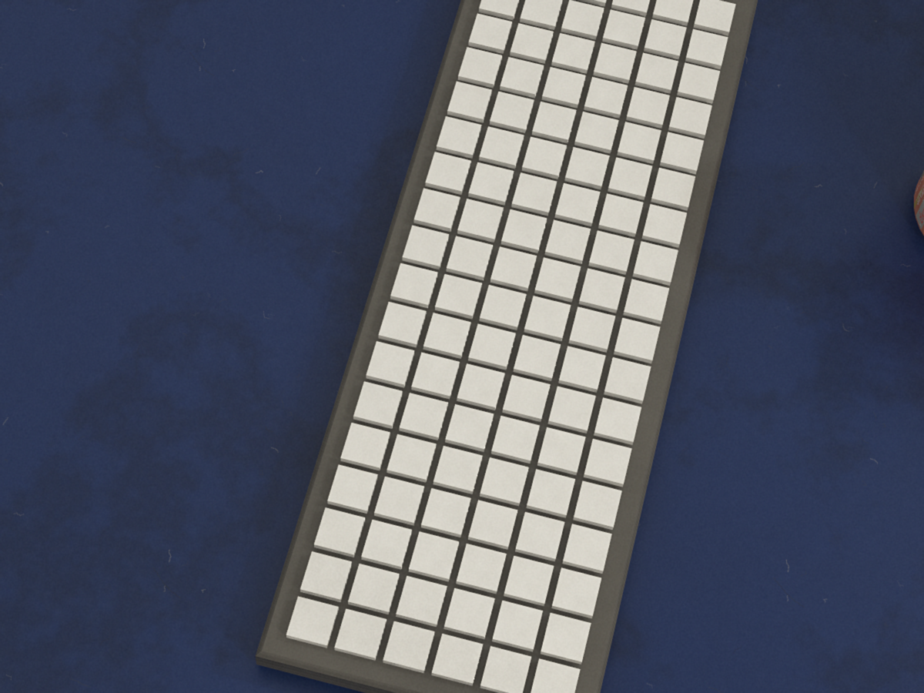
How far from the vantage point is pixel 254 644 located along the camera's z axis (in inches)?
30.62

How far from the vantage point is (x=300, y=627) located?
764mm

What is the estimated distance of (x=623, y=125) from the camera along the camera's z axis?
2.885 ft

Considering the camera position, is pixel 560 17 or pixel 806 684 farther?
pixel 560 17

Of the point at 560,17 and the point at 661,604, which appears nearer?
the point at 661,604

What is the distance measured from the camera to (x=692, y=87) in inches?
34.91

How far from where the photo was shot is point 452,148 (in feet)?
2.84

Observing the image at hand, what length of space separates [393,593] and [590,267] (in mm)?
168

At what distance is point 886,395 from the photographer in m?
0.84

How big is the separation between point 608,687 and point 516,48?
289mm

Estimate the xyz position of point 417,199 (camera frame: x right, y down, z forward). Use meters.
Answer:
(-0.019, -0.063, 0.857)

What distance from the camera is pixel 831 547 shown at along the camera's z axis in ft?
2.65

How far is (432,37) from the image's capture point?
912mm

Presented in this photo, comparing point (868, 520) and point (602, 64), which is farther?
point (602, 64)

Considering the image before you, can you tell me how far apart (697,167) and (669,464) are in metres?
0.14

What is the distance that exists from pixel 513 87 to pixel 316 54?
0.304ft

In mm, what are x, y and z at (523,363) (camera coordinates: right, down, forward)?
(25, 7, 820)
